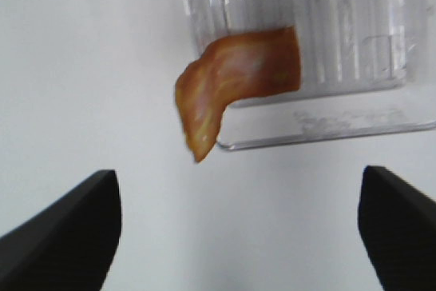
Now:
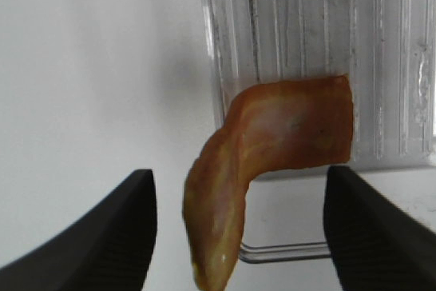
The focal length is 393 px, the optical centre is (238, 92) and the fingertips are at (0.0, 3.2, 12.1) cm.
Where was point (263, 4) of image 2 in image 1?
out of view
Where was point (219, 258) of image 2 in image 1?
[201, 136]
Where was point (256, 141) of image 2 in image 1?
[230, 77]
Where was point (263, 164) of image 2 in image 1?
[236, 93]
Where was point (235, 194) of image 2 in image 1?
[213, 105]
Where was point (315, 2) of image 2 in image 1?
out of view
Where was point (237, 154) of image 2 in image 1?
[213, 80]
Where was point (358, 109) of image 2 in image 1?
[303, 51]
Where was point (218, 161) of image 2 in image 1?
[197, 77]
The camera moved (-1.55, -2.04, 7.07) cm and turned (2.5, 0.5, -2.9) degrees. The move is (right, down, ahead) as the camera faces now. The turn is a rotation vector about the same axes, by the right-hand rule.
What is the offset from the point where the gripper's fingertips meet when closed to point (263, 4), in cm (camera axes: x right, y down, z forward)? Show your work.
In image 1: out of view, so can't triangulate
Estimated depth ≈ 17.4 cm
Right of the camera = (x - centre x) × depth / focal length = (263 - 238) × 17.4 / 393 = 1.1 cm
Down from the camera = (y - centre y) × depth / focal length = (4 - 92) × 17.4 / 393 = -3.9 cm
Offset = (right, down, depth) - fingertips = (1.1, -3.9, 17.4) - (0.0, 3.2, 12.1) = (1.1, -7.1, 5.3) cm
Between the fingers? no
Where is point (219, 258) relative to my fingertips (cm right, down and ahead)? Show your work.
In image 1: (201, 136)
Lens distortion: small
Corrected for the turn = (201, 136) rotated by (-2.5, -0.5, 2.9) degrees = (195, 151)
Parallax in y = 151 - 258 = -107 px
Pixels from centre = 151 - 92 = 59 px
Depth = (focal length × move down - pixels from centre × move ahead) / parallax = (393 × (-2.04) - 59 × 7.07) / (-107) = (-801.72 - 417.13) / (-107) = -1218.85 / (-107) = 11.4 cm
Right of the camera = (x - centre x) × depth / focal length = (219 - 238) × 11.4 / 393 = -0.6 cm
Down from the camera = (y - centre y) × depth / focal length = (258 - 92) × 11.4 / 393 = 4.8 cm
Offset = (right, down, depth) - fingertips = (-0.6, 4.8, 11.4) - (0.0, 3.2, 12.1) = (-0.6, 1.6, -0.7) cm
Between the fingers? maybe
